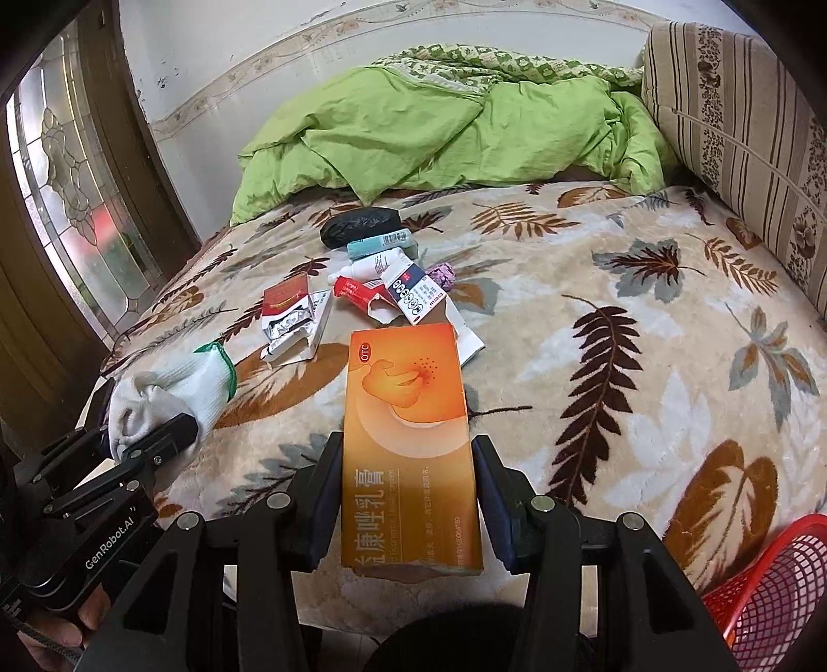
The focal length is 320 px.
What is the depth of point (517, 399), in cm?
20.0
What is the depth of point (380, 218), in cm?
41.7
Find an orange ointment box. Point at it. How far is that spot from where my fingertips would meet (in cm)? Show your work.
Where the fingertips would meet: pixel (410, 444), depth ≈ 12.9 cm
Orange ointment box: pixel (409, 491), depth ≈ 9.8 cm
Ahead = object depth - fingertip depth = 9.8 - 12.9 = -3.1 cm
Right of the fingertips ≈ -0.1 cm
Down from the fingertips ≈ 0.8 cm
Total distance = √(ahead² + right² + down²) = √((-3.1)² + (-0.1)² + 0.8²) = 3.2 cm
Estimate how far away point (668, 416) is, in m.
0.154
